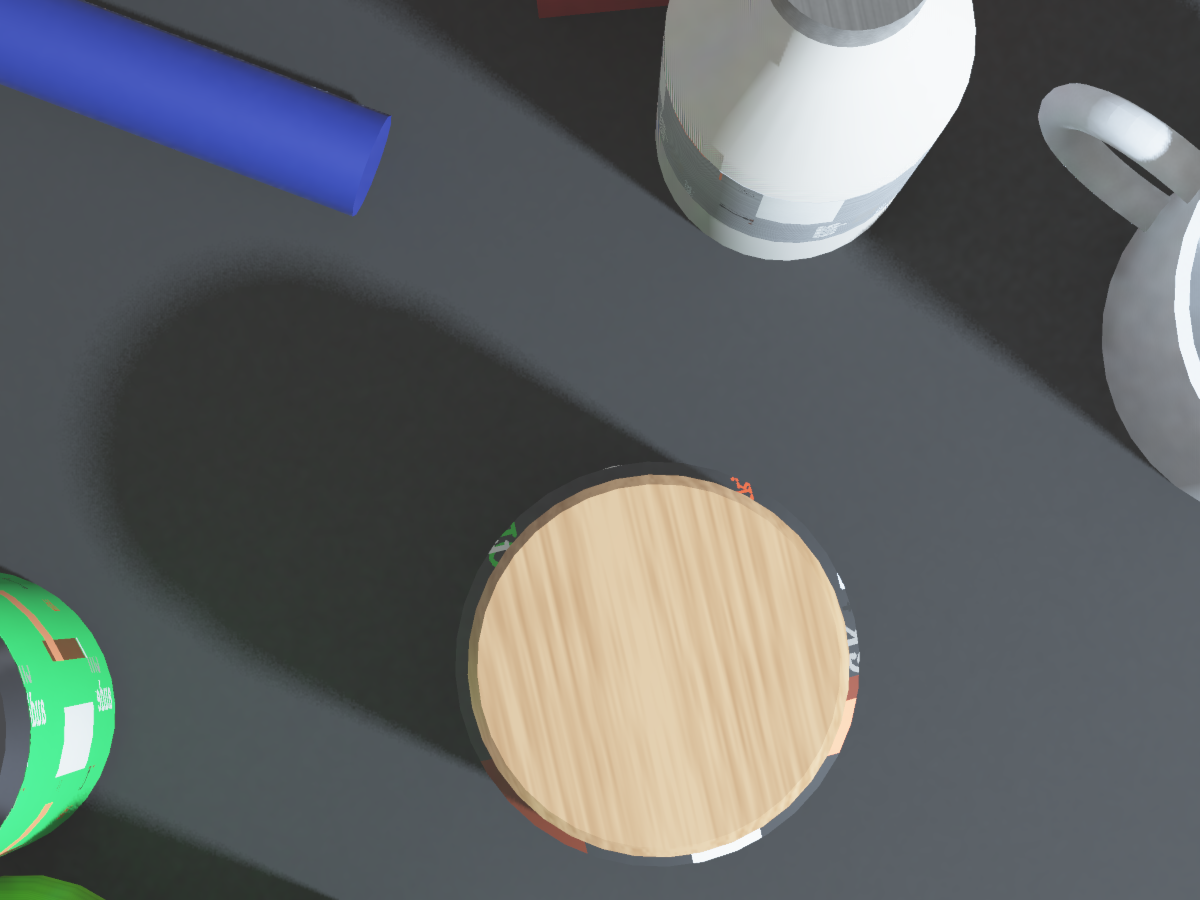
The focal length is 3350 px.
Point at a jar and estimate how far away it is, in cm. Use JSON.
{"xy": [657, 664], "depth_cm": 67.0}
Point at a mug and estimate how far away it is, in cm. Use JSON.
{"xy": [1145, 268], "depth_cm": 72.8}
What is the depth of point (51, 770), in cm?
69.4
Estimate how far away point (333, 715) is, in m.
0.779
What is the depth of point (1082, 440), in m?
0.781
